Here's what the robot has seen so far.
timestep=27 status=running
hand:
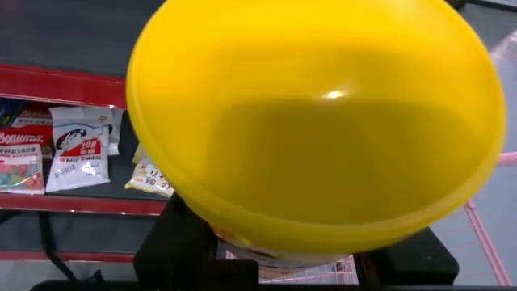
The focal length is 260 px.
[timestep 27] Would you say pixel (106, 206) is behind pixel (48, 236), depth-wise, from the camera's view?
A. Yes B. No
B. No
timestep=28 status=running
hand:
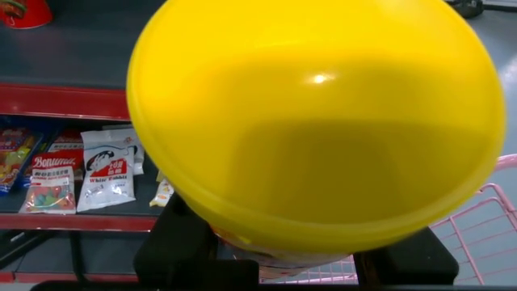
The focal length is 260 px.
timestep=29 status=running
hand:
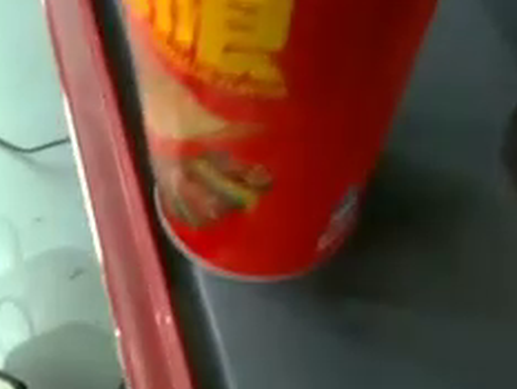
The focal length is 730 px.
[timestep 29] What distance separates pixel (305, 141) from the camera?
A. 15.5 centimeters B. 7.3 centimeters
A. 15.5 centimeters
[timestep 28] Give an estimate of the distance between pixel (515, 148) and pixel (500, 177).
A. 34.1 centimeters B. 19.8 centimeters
A. 34.1 centimeters
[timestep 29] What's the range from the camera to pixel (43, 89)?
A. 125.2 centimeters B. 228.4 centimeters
A. 125.2 centimeters
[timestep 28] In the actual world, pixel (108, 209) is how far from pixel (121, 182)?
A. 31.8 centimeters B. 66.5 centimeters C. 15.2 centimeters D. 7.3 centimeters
D. 7.3 centimeters
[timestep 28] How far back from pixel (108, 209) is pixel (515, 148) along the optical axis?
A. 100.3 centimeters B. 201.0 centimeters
A. 100.3 centimeters
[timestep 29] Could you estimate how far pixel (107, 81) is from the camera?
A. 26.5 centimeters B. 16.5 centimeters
A. 26.5 centimeters
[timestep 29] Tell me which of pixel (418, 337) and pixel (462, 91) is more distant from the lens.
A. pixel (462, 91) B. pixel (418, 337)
A. pixel (462, 91)
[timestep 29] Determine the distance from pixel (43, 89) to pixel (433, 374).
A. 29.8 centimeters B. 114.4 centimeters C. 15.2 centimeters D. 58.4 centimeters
B. 114.4 centimeters
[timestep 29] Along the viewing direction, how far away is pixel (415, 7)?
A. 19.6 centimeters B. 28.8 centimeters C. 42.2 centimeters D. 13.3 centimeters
D. 13.3 centimeters
